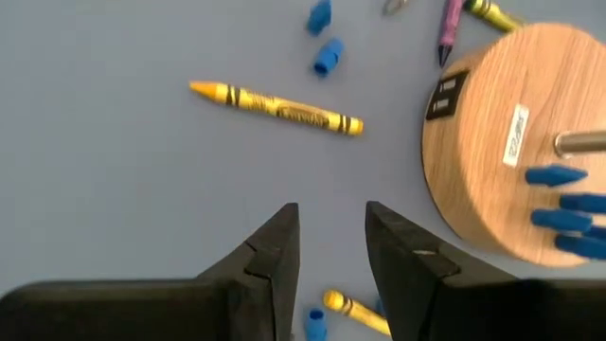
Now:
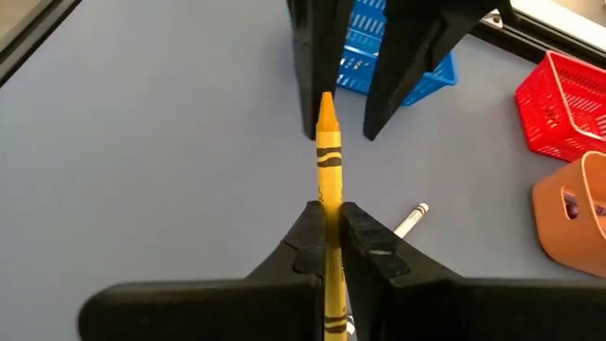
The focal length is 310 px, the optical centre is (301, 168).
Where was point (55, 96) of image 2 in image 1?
out of view
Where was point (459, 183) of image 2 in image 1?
out of view
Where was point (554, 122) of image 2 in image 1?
out of view
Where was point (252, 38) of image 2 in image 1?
out of view
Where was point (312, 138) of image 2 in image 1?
moved
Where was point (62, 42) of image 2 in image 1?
out of view
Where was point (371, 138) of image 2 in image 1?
moved
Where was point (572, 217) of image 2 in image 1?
out of view
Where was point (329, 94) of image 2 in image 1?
moved
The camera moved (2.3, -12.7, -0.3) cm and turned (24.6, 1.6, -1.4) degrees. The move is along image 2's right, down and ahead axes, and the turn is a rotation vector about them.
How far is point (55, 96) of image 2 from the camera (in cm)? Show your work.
In image 1: out of view, so can't triangulate
Depth by eye ≈ 22.8 cm
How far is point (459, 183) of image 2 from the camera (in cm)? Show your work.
In image 1: out of view, so can't triangulate
Depth by eye ≈ 30.4 cm
